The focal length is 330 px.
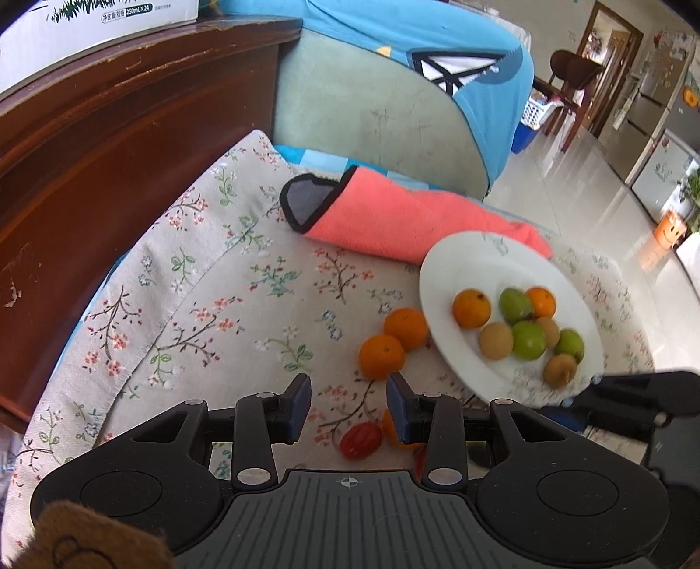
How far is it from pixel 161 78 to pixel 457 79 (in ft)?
1.026

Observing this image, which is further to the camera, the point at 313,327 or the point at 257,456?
the point at 313,327

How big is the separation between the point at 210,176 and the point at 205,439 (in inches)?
10.19

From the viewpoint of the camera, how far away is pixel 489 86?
0.974ft

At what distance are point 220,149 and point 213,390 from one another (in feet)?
0.806

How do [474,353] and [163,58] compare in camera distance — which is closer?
[163,58]

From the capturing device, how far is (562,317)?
0.285 metres

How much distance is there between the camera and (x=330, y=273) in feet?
0.879

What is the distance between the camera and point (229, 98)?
0.874ft

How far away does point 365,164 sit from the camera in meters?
0.415

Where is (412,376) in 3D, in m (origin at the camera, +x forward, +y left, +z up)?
(0.222, -0.043, -0.052)

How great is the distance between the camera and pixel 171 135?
21.1 centimetres

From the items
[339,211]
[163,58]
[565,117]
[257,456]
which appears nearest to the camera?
[257,456]

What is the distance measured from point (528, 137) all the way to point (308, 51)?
5.287 ft

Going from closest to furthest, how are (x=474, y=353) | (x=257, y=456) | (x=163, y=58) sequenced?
1. (x=257, y=456)
2. (x=163, y=58)
3. (x=474, y=353)

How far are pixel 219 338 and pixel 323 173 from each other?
247 millimetres

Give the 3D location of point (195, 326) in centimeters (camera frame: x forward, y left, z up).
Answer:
(21.7, 11.2, -1.7)

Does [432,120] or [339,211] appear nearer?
[339,211]

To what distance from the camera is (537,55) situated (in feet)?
8.379

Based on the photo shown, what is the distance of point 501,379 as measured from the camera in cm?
22.1

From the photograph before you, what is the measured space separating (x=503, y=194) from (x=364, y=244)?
3.708ft

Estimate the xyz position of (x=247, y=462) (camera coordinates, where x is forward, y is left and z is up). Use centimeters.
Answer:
(6.6, 2.3, -3.6)

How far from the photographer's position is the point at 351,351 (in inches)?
8.91
